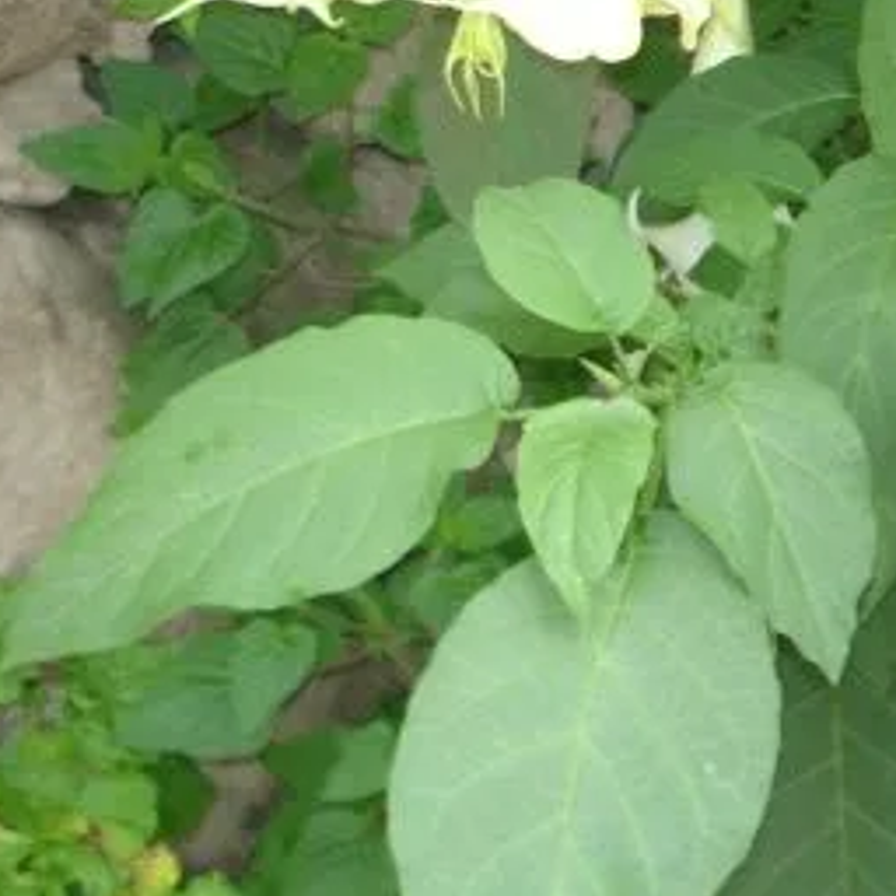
Prompt: Longest side of the green leaf at pixel <271, 481> — how long?
Response: 0.26 m.

Prompt: Ignore everything else; how wide is the green leaf at pixel <271, 481>?
Response: 0.12 m.

